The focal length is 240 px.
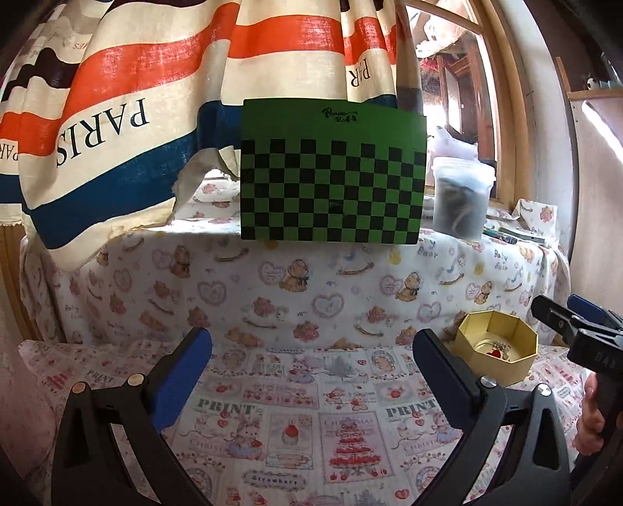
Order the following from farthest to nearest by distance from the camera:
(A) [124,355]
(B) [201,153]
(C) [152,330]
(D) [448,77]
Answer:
(D) [448,77]
(C) [152,330]
(A) [124,355]
(B) [201,153]

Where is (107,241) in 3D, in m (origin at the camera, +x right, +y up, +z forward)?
(-0.254, 0.023, 0.220)

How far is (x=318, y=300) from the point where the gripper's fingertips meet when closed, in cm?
13.1

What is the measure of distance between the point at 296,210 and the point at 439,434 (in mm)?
244

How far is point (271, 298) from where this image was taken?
0.26m

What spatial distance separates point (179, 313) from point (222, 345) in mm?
68

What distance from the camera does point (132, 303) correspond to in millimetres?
249

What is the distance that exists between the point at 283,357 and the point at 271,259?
114 millimetres

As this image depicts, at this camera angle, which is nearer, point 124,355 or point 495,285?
point 124,355

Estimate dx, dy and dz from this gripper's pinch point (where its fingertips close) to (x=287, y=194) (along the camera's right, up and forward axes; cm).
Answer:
(-2.0, 9.2, 7.2)

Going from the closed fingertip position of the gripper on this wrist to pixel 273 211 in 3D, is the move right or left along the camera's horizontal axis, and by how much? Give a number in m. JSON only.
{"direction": "left", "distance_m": 0.032}

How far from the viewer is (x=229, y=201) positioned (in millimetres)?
331

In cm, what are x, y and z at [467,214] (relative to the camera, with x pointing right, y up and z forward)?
(20.2, 5.8, 25.7)

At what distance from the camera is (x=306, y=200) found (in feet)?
0.67

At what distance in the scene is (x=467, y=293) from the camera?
0.27m

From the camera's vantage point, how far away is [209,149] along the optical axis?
187 mm

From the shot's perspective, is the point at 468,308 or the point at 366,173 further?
the point at 468,308

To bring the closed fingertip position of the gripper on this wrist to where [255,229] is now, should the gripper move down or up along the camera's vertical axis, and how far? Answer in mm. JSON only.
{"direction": "up", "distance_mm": 63}

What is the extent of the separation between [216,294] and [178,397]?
0.640 feet

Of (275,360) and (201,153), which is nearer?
(201,153)

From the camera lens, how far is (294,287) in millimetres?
254

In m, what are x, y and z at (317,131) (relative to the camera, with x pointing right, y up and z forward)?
(0.007, 0.110, 0.184)

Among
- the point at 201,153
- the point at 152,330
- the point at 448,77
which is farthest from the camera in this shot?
the point at 448,77

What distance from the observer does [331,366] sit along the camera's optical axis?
249 millimetres

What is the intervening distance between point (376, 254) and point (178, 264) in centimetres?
21.9

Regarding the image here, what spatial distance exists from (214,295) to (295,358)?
0.384ft

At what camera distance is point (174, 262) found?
0.788 feet
